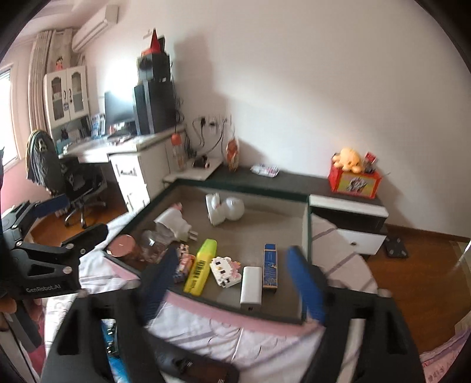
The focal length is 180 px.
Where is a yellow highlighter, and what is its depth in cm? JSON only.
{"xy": [202, 270], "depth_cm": 23.4}
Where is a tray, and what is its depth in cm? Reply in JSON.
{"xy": [306, 232], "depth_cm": 26.1}
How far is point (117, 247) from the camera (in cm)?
22.0
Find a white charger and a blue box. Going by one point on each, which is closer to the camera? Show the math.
White charger: at (250, 284), depth ~ 18.8 cm
Blue box: at (270, 270), depth ~ 23.0 cm
Comparison: 18.8 < 23.0
Closer to the camera: white charger
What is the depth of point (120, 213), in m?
1.551
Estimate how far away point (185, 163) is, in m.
1.214
